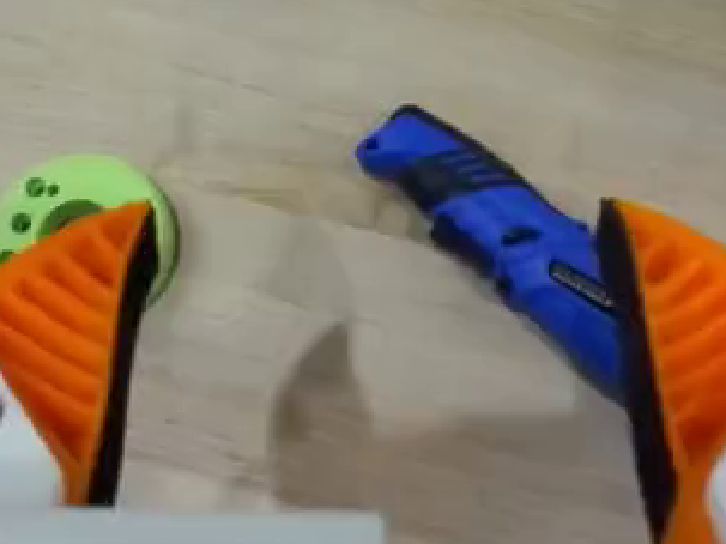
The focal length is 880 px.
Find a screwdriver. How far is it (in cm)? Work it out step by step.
Pixel: (497, 224)
Edges: (484, 277), (549, 207)
Size in the image = sqrt((549 - 484)**2 + (277 - 207)**2) = 96 px
True size ~ 4.6 cm
Distance = focal length * true size / size in the image = 880 * 4.6 / 96 = 42.2 cm
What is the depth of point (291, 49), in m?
0.485
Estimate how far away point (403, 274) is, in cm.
44.7
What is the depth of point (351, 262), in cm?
44.8
